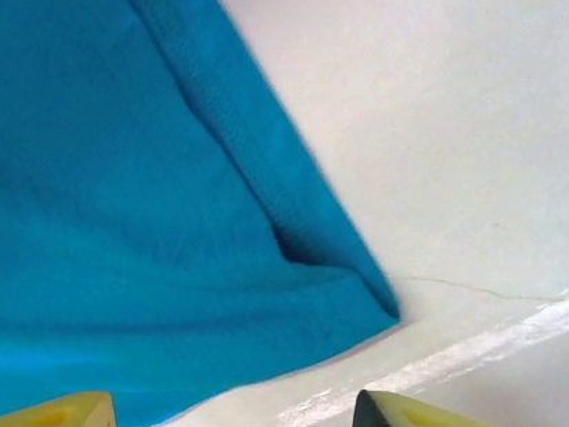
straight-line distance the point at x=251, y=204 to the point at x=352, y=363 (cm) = 6
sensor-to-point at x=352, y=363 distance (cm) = 17
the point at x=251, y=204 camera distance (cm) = 17
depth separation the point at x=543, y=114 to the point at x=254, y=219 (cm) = 3
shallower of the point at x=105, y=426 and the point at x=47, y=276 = point at x=105, y=426
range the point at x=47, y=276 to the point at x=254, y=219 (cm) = 9
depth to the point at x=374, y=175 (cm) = 16
